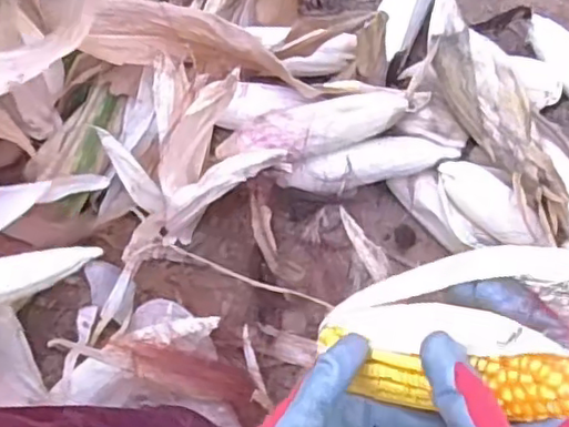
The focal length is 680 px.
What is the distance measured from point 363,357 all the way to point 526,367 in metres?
0.10

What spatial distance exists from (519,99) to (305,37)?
25.1 cm

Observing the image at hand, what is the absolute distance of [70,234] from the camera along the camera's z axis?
0.80 metres

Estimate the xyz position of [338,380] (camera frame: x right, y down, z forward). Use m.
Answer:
(0.029, 0.086, 0.360)

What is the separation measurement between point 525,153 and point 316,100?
241 millimetres

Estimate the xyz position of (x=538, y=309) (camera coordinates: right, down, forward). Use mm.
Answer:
(125, 47, 327)

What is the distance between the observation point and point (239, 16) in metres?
0.89

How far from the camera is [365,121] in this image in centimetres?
74.2

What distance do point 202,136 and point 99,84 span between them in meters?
0.20

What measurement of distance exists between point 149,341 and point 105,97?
0.36 m

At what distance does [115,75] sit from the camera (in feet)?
2.94

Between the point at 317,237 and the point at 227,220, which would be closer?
the point at 317,237

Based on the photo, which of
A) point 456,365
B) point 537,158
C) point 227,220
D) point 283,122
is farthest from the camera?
point 227,220

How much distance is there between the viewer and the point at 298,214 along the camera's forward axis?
0.78 metres

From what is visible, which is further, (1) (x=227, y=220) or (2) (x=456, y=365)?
(1) (x=227, y=220)

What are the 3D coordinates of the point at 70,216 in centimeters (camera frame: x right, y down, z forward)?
(-24.0, 0.2, 81.8)

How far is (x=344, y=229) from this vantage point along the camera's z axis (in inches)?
30.12

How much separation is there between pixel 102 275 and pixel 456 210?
417 mm

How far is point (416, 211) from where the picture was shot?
764mm

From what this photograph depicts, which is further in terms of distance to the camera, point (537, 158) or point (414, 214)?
point (414, 214)

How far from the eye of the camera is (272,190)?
79.4 centimetres

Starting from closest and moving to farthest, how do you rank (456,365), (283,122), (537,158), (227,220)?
(456,365) → (537,158) → (283,122) → (227,220)

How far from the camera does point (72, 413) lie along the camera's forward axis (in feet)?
1.84
